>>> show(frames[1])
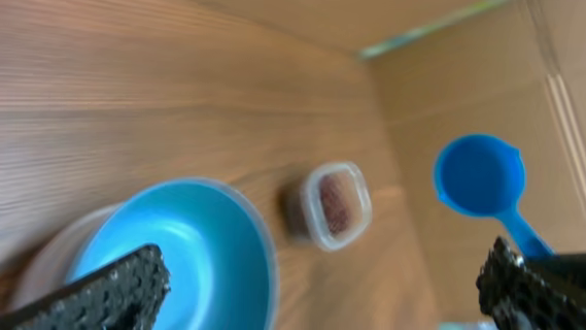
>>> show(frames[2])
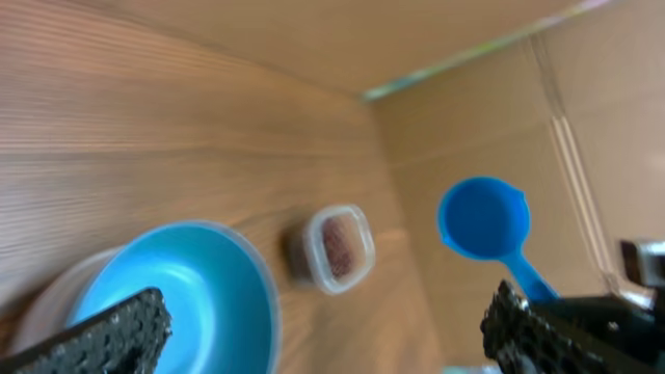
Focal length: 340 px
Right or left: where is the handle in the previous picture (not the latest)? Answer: Right.
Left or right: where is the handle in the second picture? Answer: Right.
